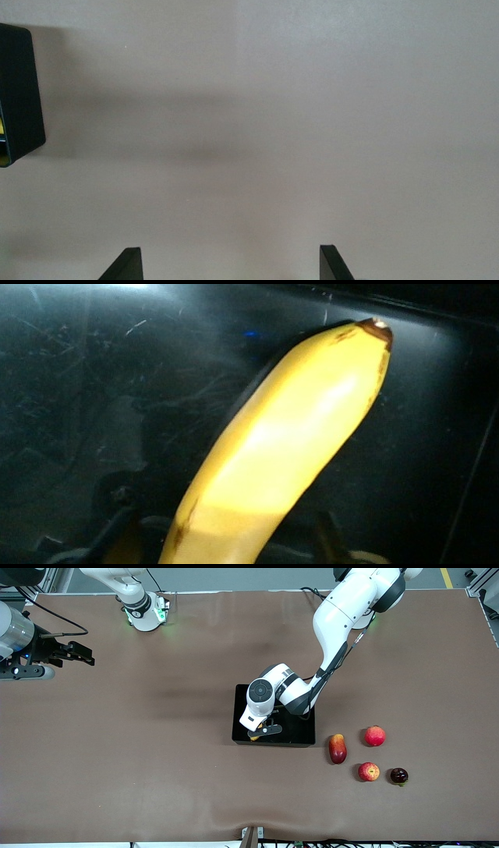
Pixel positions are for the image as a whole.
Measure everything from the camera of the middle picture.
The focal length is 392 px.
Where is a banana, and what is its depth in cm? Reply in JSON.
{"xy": [287, 448], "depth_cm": 13.2}
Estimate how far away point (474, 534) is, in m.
0.165
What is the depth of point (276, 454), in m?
0.132
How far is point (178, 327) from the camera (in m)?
0.163
